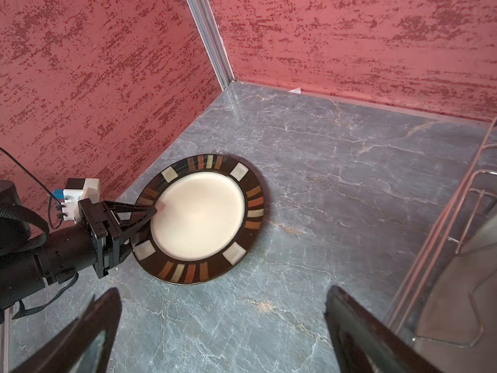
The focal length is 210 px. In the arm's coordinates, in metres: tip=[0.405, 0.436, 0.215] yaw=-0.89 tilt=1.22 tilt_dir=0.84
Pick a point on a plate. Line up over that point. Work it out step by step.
Plate: pixel (197, 237)
Going straight down, the gripper lands at: (288, 344)
Error right in the picture ≈ -0.109 m
Error up in the picture ≈ 0.132 m
Picture right, in the arm's axes = (cos(yaw), sin(yaw)) = (cos(-0.89), sin(-0.89)) = (0.629, -0.777)
Picture up, in the arm's axes = (-sin(yaw), cos(yaw)) = (0.777, 0.629)
Move = error right × picture right + error up × picture up = -0.109 × (0.629, -0.777) + 0.132 × (0.777, 0.629) = (0.034, 0.168) m
New position = tip + move = (0.405, 0.436) + (0.034, 0.168) = (0.439, 0.604) m
Distance to move = √(0.034² + 0.168²) = 0.171 m
Lined up to begin with (within 0.02 m)? 0.171 ≥ 0.02, so no
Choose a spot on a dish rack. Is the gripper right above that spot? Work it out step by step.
Dish rack: pixel (452, 237)
Going straight down, the gripper lands at: (288, 344)
Error right in the picture ≈ 0.194 m
Error up in the picture ≈ 0.080 m
Picture right, in the arm's axes = (cos(yaw), sin(yaw)) = (cos(-0.89), sin(-0.89)) = (0.629, -0.777)
Picture up, in the arm's axes = (-sin(yaw), cos(yaw)) = (0.777, 0.629)
Move = error right × picture right + error up × picture up = 0.194 × (0.629, -0.777) + 0.080 × (0.777, 0.629) = (0.184, -0.100) m
New position = tip + move = (0.405, 0.436) + (0.184, -0.100) = (0.589, 0.336) m
Distance to move = √(0.184² + (-0.100)²) = 0.209 m
Lined up (within 0.02 m)? 0.209 ≥ 0.02, so no
